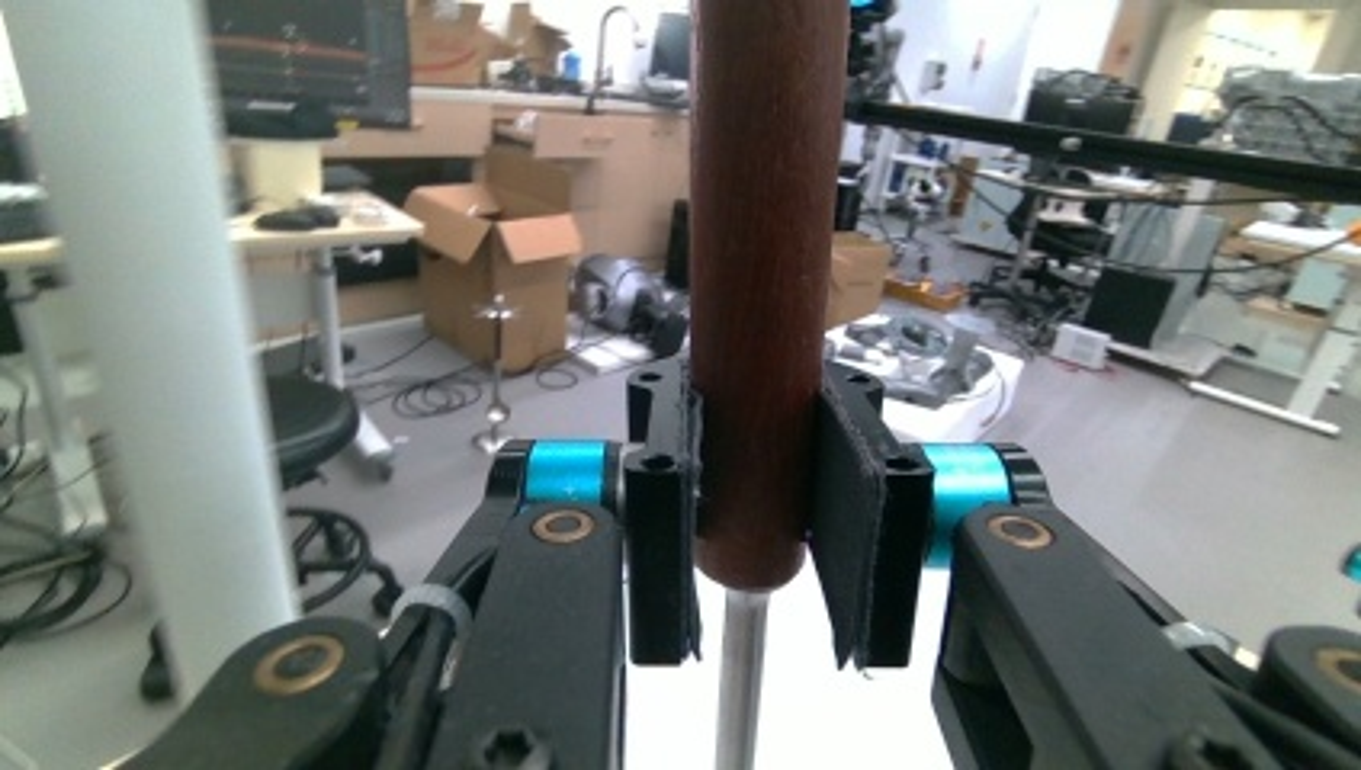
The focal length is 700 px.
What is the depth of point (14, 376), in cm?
188.4
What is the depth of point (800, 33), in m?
0.08
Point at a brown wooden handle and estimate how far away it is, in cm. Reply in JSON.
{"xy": [768, 40], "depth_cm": 8.0}
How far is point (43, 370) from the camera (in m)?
1.50
